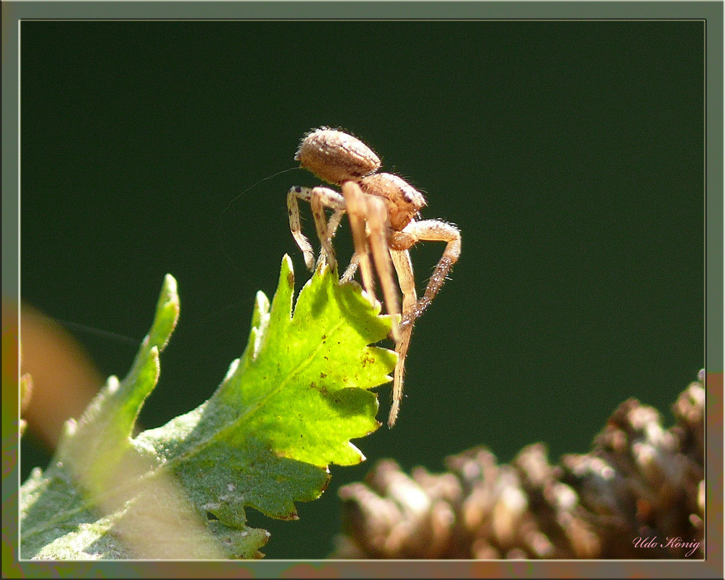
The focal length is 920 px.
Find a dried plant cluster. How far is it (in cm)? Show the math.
Pixel: (546, 497)
Edges: (337, 538), (702, 474)
Apparent span = √((702 - 337)² + (538 - 474)²) = 371 px
True span ≈ 1.2 cm
Depth = focal length × true span / apparent span = 920 × 1.2 / 371 = 3.0 cm
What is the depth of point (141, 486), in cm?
2.7
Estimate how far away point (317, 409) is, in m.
0.027
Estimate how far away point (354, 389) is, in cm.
2.7
